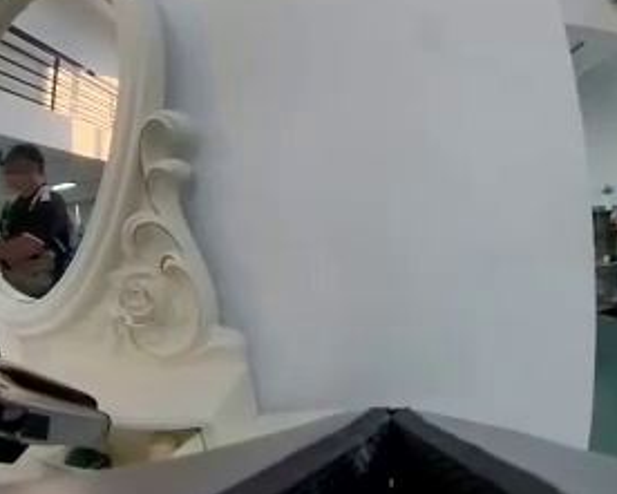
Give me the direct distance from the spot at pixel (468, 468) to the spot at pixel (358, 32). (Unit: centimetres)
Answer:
53.2
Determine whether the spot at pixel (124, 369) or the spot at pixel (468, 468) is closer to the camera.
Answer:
spot at pixel (468, 468)
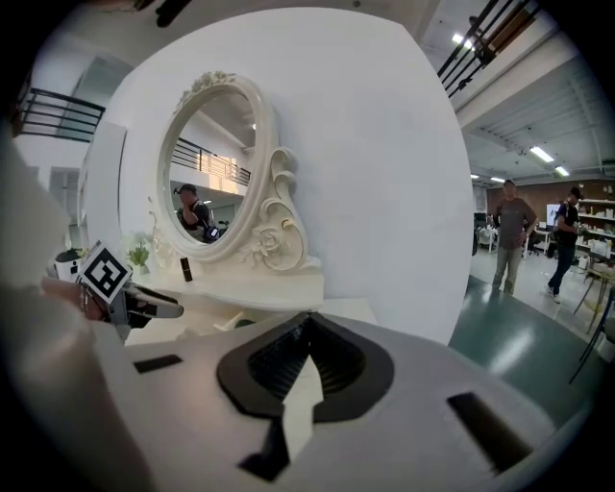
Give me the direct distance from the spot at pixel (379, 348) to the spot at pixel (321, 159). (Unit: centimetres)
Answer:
42.5
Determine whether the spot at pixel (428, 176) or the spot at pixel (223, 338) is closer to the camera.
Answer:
spot at pixel (223, 338)
